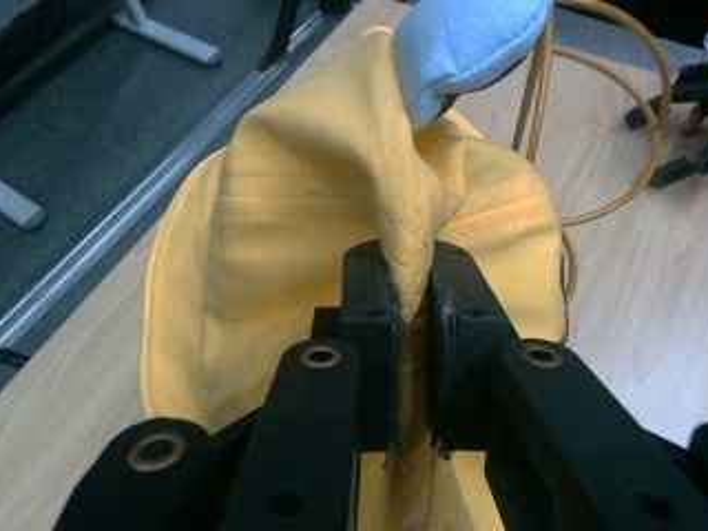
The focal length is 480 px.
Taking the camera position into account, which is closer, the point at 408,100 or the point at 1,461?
the point at 408,100

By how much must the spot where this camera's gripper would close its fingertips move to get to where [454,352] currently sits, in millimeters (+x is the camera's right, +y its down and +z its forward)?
(6, 7, -34)

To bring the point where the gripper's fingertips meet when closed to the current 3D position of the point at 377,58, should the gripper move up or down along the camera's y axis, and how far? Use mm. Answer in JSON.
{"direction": "up", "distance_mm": 57}

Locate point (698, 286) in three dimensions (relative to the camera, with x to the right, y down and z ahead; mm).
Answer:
(306, 19, 421)

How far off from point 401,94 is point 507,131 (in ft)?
1.528

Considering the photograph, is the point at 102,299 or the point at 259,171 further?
the point at 102,299

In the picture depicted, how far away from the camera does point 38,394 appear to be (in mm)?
430

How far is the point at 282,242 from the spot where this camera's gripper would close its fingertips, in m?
0.051

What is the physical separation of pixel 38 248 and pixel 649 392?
1394 mm

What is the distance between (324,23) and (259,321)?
1661mm

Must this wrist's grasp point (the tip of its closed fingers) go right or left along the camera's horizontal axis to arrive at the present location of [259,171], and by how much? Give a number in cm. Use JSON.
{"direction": "left", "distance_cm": 3.9}

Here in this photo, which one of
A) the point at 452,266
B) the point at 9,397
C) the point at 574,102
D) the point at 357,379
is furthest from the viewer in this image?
the point at 574,102

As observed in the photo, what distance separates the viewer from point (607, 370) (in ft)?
1.289

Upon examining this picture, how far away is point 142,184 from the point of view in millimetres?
1335

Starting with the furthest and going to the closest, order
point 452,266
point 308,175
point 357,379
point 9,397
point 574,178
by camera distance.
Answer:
point 574,178 → point 9,397 → point 308,175 → point 452,266 → point 357,379

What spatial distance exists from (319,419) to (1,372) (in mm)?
1342

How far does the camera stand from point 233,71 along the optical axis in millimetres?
1525

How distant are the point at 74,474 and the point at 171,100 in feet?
4.379

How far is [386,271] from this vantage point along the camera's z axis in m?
0.097

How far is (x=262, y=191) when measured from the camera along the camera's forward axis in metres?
0.145

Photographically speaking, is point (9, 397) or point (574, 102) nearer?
point (9, 397)

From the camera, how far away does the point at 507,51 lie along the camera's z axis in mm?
92

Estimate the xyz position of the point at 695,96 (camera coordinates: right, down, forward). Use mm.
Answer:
(332, -164, 459)

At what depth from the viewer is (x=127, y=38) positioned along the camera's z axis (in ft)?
5.488

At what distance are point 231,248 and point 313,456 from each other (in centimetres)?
10.9

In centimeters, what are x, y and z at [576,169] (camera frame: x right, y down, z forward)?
(23.2, -10.0, 49.7)

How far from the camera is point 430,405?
8.9 cm
